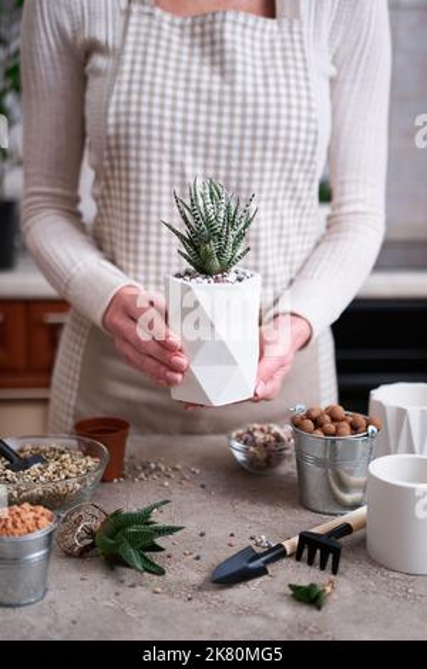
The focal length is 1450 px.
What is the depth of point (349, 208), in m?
1.794
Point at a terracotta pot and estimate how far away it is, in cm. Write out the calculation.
Location: (110, 440)
Endpoints: (97, 417), (123, 473)
Size in pixels = sqrt((123 - 97)^2 + (473 - 417)^2) = 62 px
Real size ≈ 6.6 cm
Distance from the camera = focal length * real size / size in pixels = 1450 * 6.6 / 62 = 154.4 cm
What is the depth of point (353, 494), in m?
1.479
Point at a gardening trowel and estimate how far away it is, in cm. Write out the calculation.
Location: (278, 551)
Endpoints: (212, 580), (365, 513)
Size in pixels = sqrt((365 - 212)^2 + (580 - 513)^2) = 167 px
Real size ≈ 15.2 cm
Distance from the camera = focal length * real size / size in pixels = 1450 * 15.2 / 167 = 132.0 cm
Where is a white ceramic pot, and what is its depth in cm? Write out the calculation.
Location: (217, 338)
Endpoints: (211, 283), (221, 404)
Size in pixels = sqrt((221 - 211)^2 + (404 - 283)^2) = 121 px
Real size ≈ 12.4 cm
Distance from the camera = focal length * real size / size in pixels = 1450 * 12.4 / 121 = 148.6 cm
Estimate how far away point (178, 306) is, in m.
1.478
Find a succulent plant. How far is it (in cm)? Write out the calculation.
Location: (114, 535)
Endpoints: (59, 528), (182, 528)
Size in pixels = 182 - 59 = 123 px
Real size ≈ 11.7 cm
Distance from the camera = focal length * real size / size in pixels = 1450 * 11.7 / 123 = 137.9 cm
